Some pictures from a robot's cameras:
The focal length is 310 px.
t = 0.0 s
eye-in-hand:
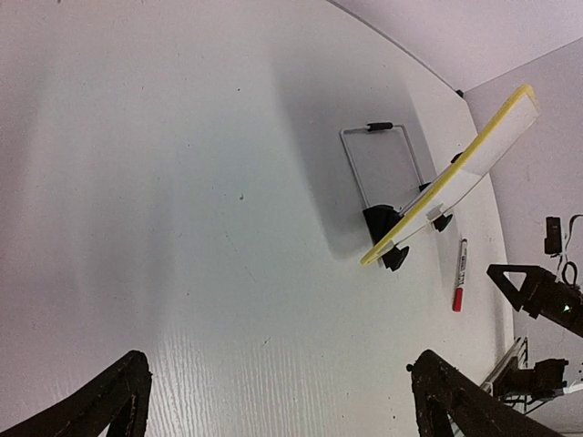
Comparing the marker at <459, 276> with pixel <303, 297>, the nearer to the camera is pixel <303, 297>.
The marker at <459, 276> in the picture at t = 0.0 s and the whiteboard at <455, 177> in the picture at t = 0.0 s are 31.9 centimeters apart.
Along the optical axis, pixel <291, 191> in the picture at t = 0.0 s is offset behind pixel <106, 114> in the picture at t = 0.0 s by 8.6 centimeters.
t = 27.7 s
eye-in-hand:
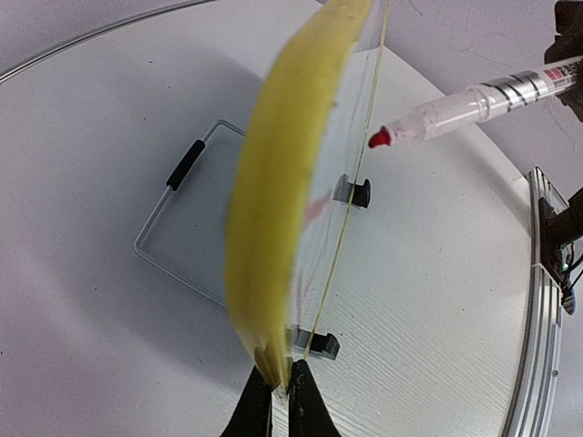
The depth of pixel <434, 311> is 28.3 centimeters.
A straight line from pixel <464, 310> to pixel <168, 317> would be 30.3 centimeters long.
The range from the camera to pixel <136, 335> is 18.7 centimeters.
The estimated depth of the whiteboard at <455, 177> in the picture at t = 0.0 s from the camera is 21.6 centimeters.
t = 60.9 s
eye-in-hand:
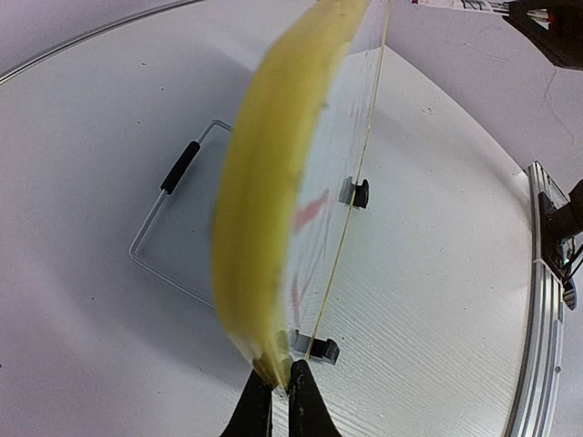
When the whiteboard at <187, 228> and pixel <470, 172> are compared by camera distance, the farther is pixel <470, 172>.
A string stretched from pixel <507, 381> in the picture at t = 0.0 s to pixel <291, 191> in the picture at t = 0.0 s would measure 66.3 centimeters.
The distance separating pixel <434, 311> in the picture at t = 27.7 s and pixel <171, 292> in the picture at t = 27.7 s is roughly 25.1 centimeters.
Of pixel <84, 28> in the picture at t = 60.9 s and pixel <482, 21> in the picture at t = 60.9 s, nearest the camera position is pixel <84, 28> in the picture at t = 60.9 s.
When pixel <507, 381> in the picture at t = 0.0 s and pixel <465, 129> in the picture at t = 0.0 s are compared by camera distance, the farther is pixel <465, 129> in the picture at t = 0.0 s.
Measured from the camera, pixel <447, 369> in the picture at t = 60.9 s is 25.1 centimeters away.
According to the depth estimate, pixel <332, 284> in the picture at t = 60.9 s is 25.7 centimeters from the camera.
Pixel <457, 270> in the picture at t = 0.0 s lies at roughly 45.8 centimeters from the camera.
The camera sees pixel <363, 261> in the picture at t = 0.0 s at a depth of 28.0 centimeters.
